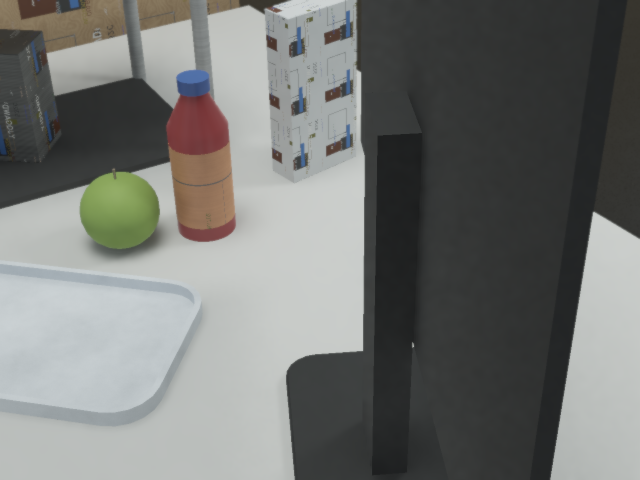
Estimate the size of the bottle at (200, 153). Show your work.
Real span ≈ 16.8 cm
Edge pixels: (191, 70), (210, 241)
Apparent span = √((210 - 191)² + (241 - 70)²) = 172 px
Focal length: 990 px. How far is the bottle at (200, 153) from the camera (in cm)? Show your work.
Distance from the camera = focal length × real span / apparent span = 990 × 16.8 / 172 = 96.7 cm
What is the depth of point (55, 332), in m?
0.849
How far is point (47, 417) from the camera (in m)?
0.765
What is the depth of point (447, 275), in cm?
50.9
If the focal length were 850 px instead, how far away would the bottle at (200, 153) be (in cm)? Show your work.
Distance from the camera = focal length × real span / apparent span = 850 × 16.8 / 172 = 83.0 cm
